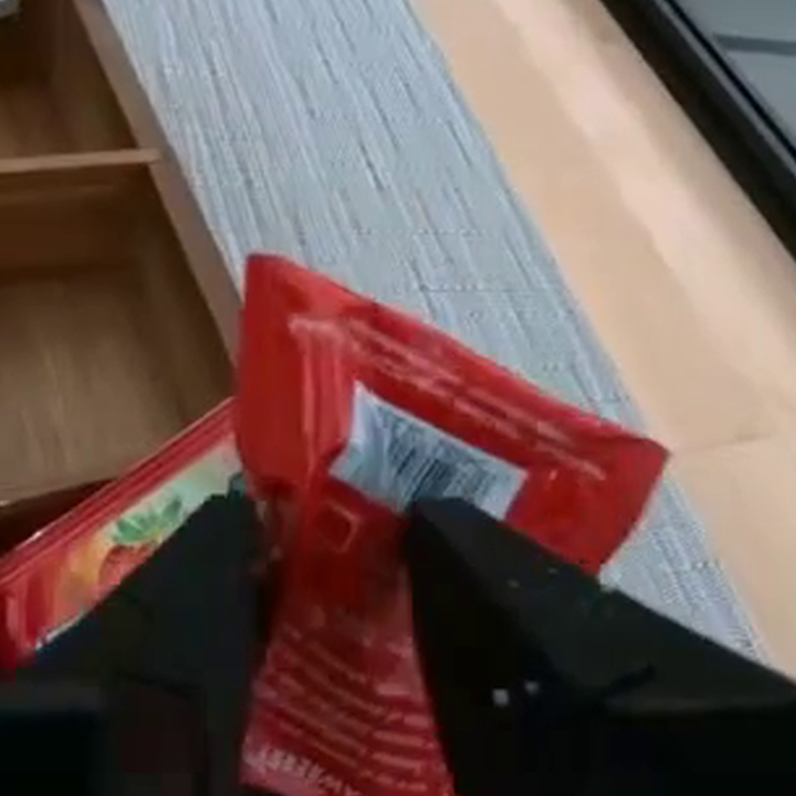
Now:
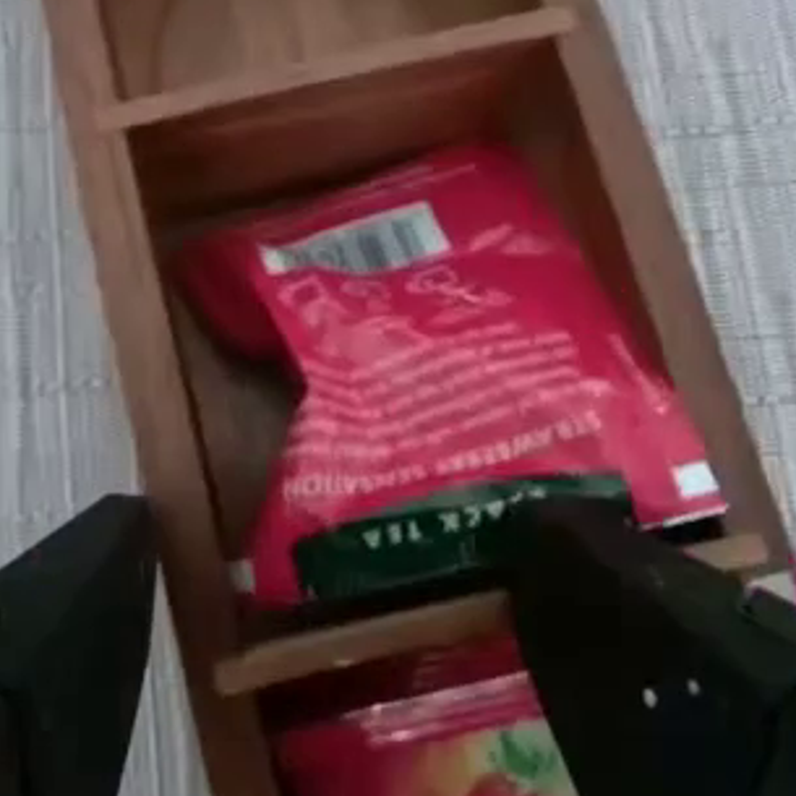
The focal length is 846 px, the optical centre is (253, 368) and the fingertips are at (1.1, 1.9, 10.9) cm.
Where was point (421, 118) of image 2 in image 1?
[71, 224]
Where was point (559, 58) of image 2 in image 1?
[152, 178]
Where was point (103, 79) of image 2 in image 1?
out of view
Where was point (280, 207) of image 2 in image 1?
out of view
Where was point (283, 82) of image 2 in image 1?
out of view
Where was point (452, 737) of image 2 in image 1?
[86, 535]
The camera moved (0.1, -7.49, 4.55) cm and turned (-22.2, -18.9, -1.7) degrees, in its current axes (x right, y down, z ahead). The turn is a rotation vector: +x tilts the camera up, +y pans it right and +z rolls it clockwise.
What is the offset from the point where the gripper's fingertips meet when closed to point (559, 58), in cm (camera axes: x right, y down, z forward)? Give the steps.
Same point in image 1: (152, 178)
Lens distortion: small
Without the rotation = (152, 178) rotated by (22.2, 18.9, 1.7) degrees = (459, -231)
Shift in y = -231 - 58 = -289 px
Pixels from centre = -231 - 368 = -599 px
Depth = (focal length * move down - pixels from centre * move ahead) / shift = (846 * (-7.49) - (-599) * 4.55) / (-289) = (-6336.54 - (-2725.45)) / (-289) = -3611.09 / (-289) = 12.5 cm
Right of the camera = (x - centre x) * depth / focal length = (559 - 253) * 12.5 / 846 = 4.5 cm
Down from the camera = (y - centre y) * depth / focal length = (58 - 368) * 12.5 / 846 = -4.6 cm
Offset = (right, down, depth) - fingertips = (4.5, -4.6, 12.5) - (1.1, 1.9, 10.9) = (3.4, -6.5, 1.6) cm
Would closing now pinch that exact spot? no
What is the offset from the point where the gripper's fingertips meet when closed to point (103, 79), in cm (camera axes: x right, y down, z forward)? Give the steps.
Same point in image 1: out of view, so can't triangulate
Estimated depth ~ 12.1 cm
Right of the camera = (x - centre x) * depth / focal length = (103 - 253) * 12.1 / 846 = -2.1 cm
Down from the camera = (y - centre y) * depth / focal length = (79 - 368) * 12.1 / 846 = -4.1 cm
Offset = (right, down, depth) - fingertips = (-2.1, -4.1, 12.1) - (1.1, 1.9, 10.9) = (-3.2, -6.0, 1.2) cm
Would closing now pinch that exact spot? no
